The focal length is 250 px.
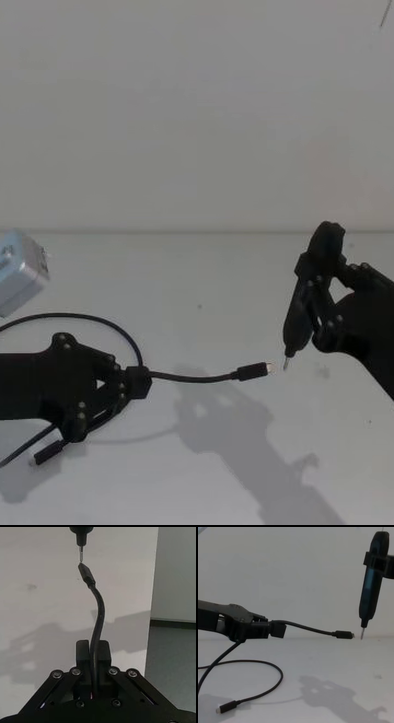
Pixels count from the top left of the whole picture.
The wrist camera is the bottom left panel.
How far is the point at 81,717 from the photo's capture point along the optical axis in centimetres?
11.1

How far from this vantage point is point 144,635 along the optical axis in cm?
37.1

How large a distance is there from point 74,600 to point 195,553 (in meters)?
0.739

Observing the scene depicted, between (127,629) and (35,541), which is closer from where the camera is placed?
(127,629)

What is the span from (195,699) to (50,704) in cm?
101.8

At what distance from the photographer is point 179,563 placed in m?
1.034

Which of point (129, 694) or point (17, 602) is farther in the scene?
point (17, 602)

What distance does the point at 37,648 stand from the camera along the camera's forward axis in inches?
13.89

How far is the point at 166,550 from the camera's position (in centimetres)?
100.6

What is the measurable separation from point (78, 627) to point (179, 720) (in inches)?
11.48

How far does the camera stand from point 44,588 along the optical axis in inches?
17.88

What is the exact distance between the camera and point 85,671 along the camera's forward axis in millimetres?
156

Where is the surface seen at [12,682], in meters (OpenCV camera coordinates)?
(-0.108, 0.072, 0.308)

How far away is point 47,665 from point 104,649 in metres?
0.184

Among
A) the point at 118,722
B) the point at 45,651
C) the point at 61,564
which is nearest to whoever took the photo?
the point at 118,722

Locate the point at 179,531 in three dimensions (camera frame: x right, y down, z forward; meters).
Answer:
(0.303, -0.349, 0.949)

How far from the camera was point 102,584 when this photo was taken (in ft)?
1.492
